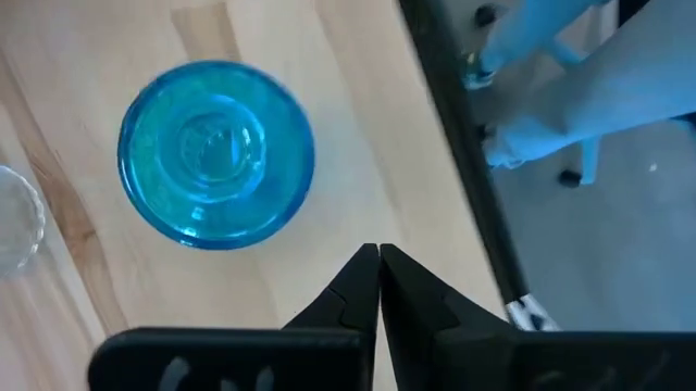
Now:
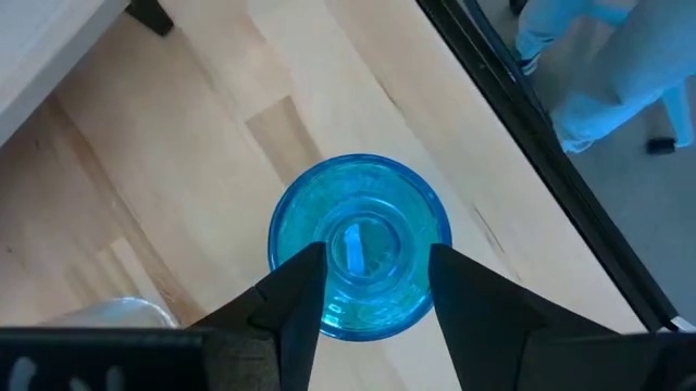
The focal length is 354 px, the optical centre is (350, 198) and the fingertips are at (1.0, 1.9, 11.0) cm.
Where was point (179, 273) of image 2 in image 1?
[60, 151]
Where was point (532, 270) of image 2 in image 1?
[419, 234]
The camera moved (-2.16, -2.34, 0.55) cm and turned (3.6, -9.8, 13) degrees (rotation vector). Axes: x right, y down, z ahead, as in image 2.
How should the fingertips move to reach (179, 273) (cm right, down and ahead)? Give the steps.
In image 1: (60, 151)
Lens distortion: small
With the camera's turn undone = (60, 151) rotated by (-3.6, 9.8, -13) degrees = (149, 230)
Disparity in y = 230 - 273 = -43 px
Pixels from centre = 230 - 198 = 32 px
Depth = (focal length * move down - pixels from centre * move ahead) / disparity = (354 * (-2.34) - 32 * 0.55) / (-43) = (-828.36 - 17.6) / (-43) = -845.96 / (-43) = 19.7 cm
Right of the camera = (x - centre x) * depth / focal length = (179 - 350) * 19.7 / 354 = -9.5 cm
Down from the camera = (y - centre y) * depth / focal length = (273 - 198) * 19.7 / 354 = 4.2 cm
Offset = (right, down, depth) - fingertips = (-9.5, 4.2, 19.7) - (1.0, 1.9, 11.0) = (-10.5, 2.3, 8.7) cm
Between the fingers? no
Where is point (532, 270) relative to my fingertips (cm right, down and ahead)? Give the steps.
In image 1: (419, 234)
Lens distortion: small
With the camera's turn undone = (419, 234) rotated by (-3.6, 9.8, -13) degrees = (494, 234)
Disparity in x = 494 - 532 = -38 px
Pixels from centre = 494 - 350 = 144 px
Depth = (focal length * move right - pixels from centre * move ahead) / disparity = (354 * (-2.16) - 144 * 0.55) / (-38) = (-764.64 - 79.2) / (-38) = -843.84 / (-38) = 22.2 cm
Right of the camera = (x - centre x) * depth / focal length = (532 - 350) * 22.2 / 354 = 11.4 cm
Down from the camera = (y - centre y) * depth / focal length = (270 - 198) * 22.2 / 354 = 4.5 cm
Offset = (right, down, depth) - fingertips = (11.4, 4.5, 22.2) - (1.0, 1.9, 11.0) = (10.4, 2.6, 11.2) cm
Between the fingers? no
